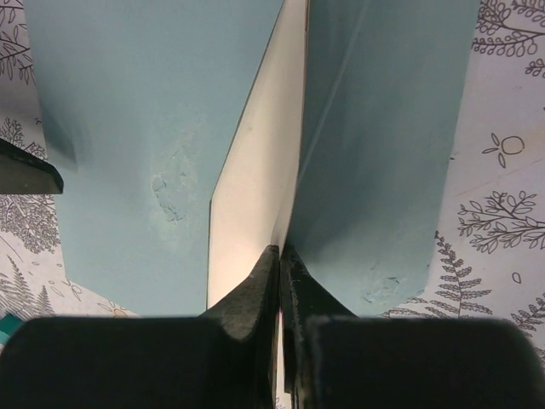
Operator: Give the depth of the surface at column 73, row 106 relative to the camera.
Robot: 14.9 cm
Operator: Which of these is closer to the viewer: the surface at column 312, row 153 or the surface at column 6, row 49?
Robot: The surface at column 312, row 153
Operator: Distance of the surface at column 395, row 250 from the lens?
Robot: 13.4 cm
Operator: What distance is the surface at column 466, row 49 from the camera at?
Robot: 9.4 cm
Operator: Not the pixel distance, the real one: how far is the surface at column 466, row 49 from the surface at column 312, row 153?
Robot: 5.3 cm
